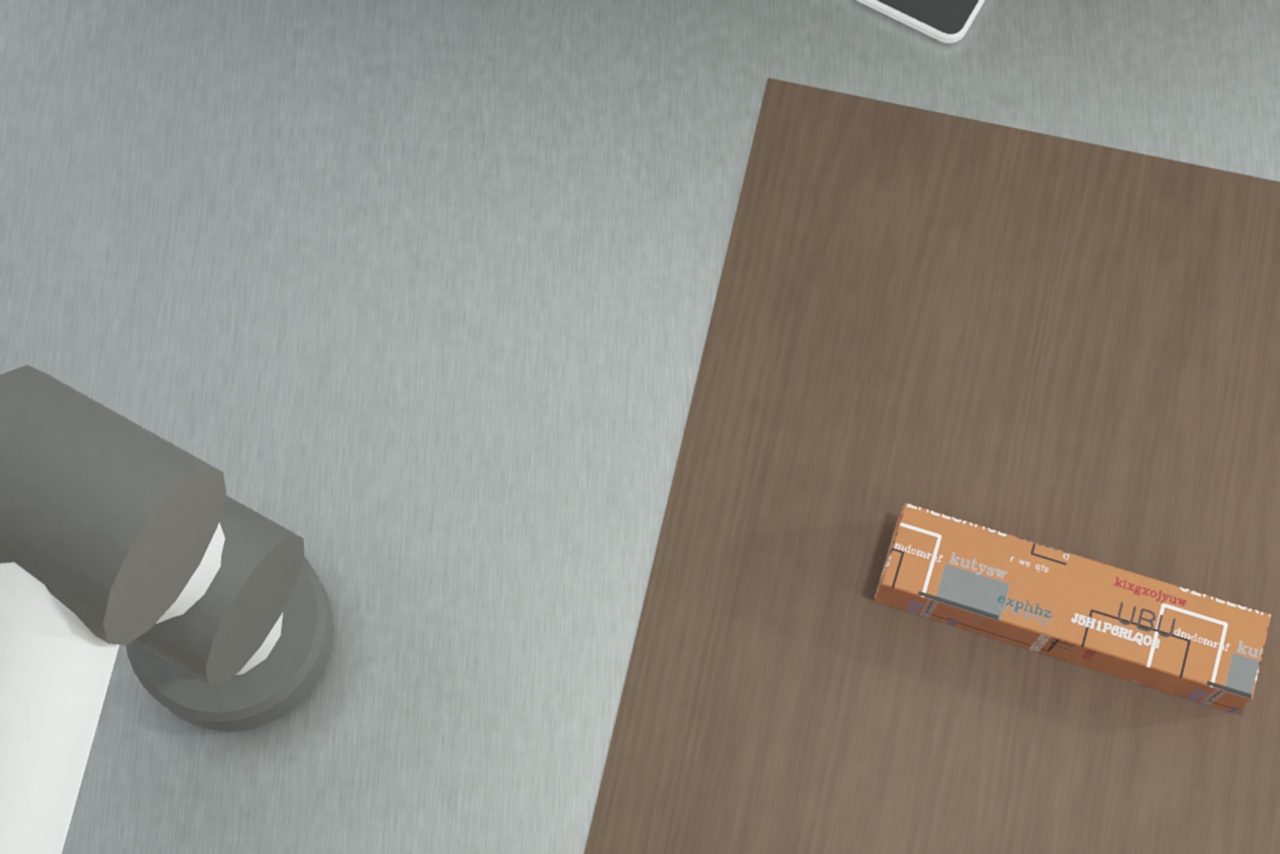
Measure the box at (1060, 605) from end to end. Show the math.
Real span ≈ 19.8 cm
Opposite edges: (888, 552), (1259, 666)
Apparent span = √((1259 − 888)² + (666 − 552)²) = 388 px
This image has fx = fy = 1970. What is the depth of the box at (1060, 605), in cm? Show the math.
Distance = focal length × real span ÷ apparent span = 1970 × 19.8 ÷ 388 = 100.5 cm
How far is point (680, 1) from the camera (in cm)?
119.0
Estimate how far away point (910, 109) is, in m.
1.163
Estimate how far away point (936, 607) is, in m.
1.038
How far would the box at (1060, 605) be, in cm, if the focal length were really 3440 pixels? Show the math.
Distance = focal length × real span ÷ apparent span = 3440 × 19.8 ÷ 388 = 175.5 cm
